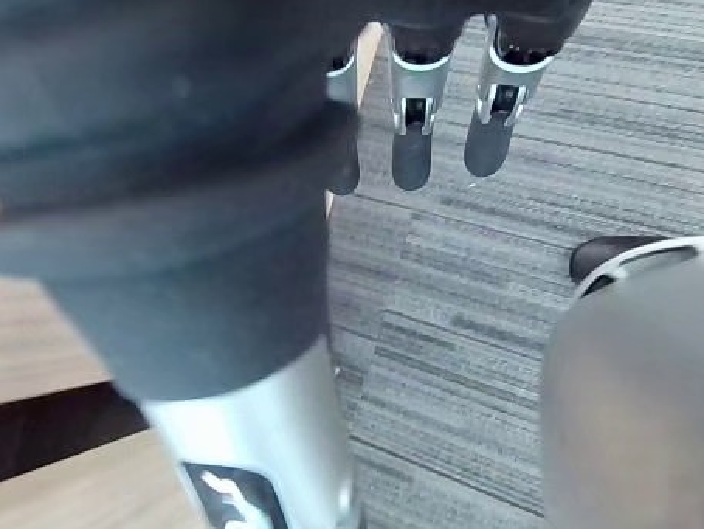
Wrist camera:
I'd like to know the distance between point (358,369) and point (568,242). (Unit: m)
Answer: 0.31
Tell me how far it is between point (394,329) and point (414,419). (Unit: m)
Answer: 0.12
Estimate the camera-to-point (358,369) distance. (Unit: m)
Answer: 0.62
